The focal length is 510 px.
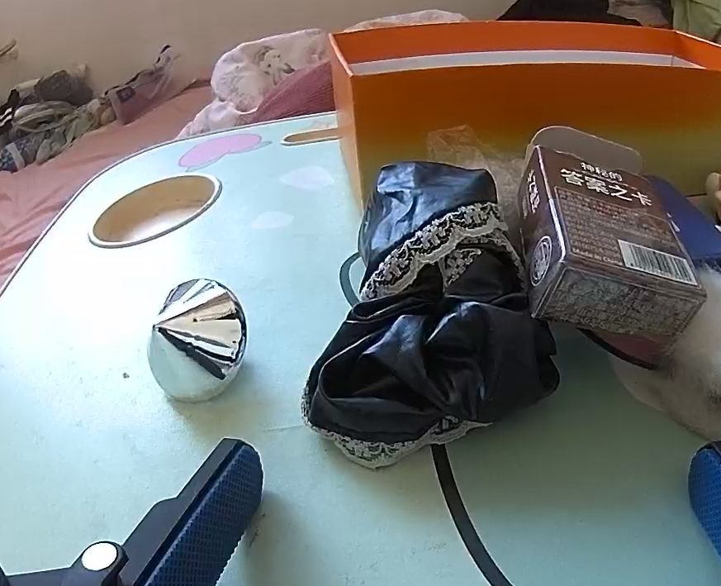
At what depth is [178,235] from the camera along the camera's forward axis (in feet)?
0.730

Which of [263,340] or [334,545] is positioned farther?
[263,340]

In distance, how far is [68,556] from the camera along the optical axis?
0.102m

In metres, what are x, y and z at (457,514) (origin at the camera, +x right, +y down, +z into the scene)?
(0.020, 0.048, 0.102)

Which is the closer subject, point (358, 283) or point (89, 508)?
point (89, 508)

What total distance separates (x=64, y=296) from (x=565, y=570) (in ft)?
0.698

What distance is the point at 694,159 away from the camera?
0.185 meters

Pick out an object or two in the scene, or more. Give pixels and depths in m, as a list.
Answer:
- chrome cone (197, 340): 0.133 m
- black cloth (435, 344): 0.108 m

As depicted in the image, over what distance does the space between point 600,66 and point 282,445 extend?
163 millimetres

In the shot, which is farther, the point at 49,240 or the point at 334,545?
the point at 49,240

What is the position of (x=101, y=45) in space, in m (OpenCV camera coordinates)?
(-0.727, -0.639, 1.115)

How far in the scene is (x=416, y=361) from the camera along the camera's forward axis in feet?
0.351

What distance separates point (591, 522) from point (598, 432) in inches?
1.02

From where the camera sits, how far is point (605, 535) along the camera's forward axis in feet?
0.295

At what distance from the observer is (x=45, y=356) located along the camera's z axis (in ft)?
0.545

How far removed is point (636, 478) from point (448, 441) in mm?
46

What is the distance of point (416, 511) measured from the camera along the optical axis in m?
0.104

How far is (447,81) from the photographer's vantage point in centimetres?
15.8
